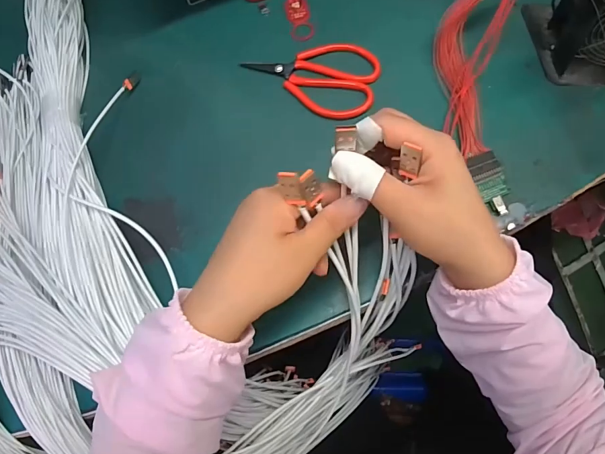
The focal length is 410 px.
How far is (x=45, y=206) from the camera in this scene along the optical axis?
0.33 metres

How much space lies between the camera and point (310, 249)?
241 mm

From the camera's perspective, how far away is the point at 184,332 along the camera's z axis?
222mm

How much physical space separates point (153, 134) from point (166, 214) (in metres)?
0.09

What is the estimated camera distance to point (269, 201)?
9.36 inches

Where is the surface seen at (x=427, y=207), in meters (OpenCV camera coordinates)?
(0.068, -0.010, 0.217)

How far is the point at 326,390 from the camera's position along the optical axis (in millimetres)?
364

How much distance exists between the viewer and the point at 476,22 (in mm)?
335

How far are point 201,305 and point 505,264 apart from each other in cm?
18.0

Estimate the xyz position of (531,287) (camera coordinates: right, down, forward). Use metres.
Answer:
(0.143, 0.040, 0.230)

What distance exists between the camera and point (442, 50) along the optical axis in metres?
0.35

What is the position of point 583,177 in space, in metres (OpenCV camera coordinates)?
(0.259, -0.043, 0.316)

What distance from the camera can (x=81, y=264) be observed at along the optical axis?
318mm

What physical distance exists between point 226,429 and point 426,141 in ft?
0.97

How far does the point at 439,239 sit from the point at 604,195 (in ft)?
4.07

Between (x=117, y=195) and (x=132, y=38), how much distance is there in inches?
7.59

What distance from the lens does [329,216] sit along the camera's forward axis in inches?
9.67
